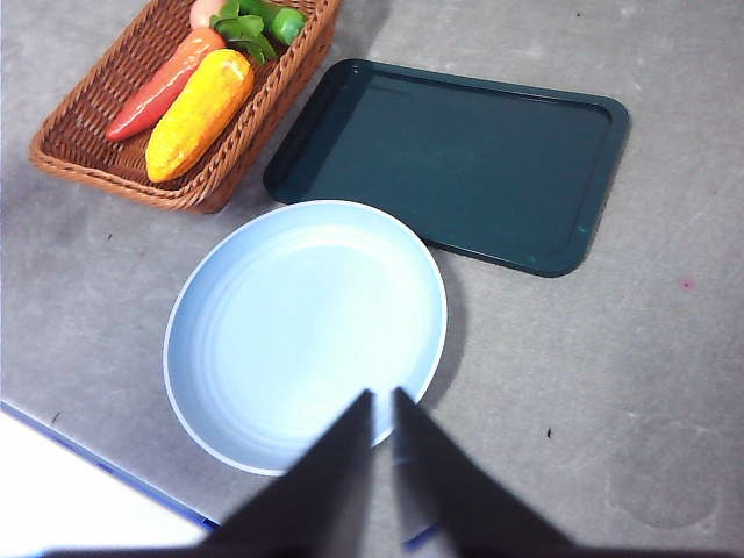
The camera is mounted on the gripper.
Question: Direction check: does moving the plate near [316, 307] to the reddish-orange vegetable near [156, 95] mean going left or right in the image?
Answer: left

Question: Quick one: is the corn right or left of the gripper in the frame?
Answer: left

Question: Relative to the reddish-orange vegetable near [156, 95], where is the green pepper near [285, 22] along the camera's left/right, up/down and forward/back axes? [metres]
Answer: 0.120 right, then 0.052 up, then 0.027 back

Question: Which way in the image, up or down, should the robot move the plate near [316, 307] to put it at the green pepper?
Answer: up

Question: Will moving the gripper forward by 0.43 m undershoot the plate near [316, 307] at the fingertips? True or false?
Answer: false

